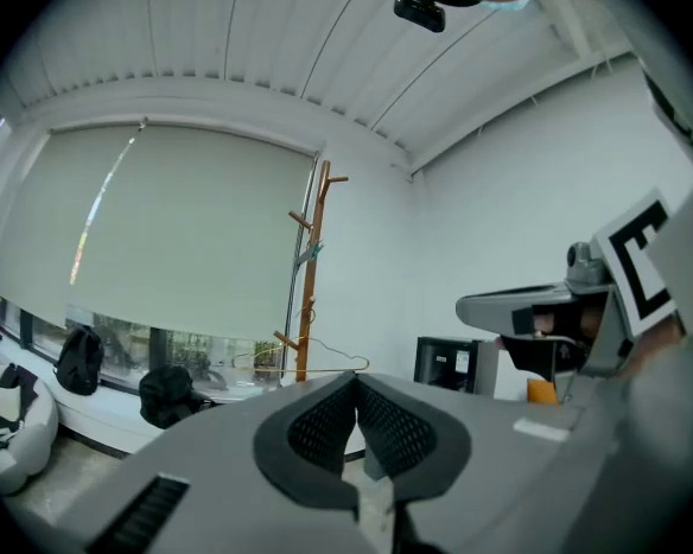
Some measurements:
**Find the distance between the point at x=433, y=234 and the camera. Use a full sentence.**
As far as I can tell, the point at x=433, y=234 is 154.8 cm from the camera.

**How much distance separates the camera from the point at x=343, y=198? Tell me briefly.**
The point at x=343, y=198 sits 136.4 cm from the camera.

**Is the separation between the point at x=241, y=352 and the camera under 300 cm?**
yes

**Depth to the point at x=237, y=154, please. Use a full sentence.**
Relative to the camera, the point at x=237, y=154 sits at a depth of 120.9 cm.

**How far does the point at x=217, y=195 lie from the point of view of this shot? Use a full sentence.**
The distance from the camera to the point at x=217, y=195 is 111.3 cm.

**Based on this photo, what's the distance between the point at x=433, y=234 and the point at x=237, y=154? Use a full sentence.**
The point at x=237, y=154 lies at a distance from the point at x=433, y=234 of about 185.1 cm.

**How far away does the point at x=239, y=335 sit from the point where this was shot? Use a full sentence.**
In this image, the depth of the point at x=239, y=335 is roughly 106.8 cm.

